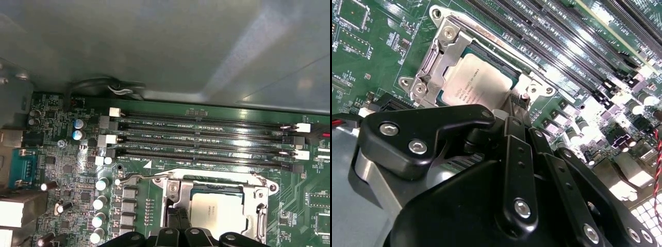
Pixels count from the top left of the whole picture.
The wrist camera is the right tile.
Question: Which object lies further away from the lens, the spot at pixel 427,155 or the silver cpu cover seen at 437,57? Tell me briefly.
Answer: Probably the silver cpu cover seen at 437,57.

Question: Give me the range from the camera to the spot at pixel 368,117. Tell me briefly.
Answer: About 0.073 m.

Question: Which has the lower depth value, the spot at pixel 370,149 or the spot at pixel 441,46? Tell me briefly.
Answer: The spot at pixel 370,149 is closer.

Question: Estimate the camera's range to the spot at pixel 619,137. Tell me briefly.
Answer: 0.163 m from the camera.

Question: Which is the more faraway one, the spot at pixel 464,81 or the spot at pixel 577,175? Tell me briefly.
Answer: The spot at pixel 464,81.

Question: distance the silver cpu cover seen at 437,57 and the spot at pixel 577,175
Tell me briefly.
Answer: It's about 0.114 m.

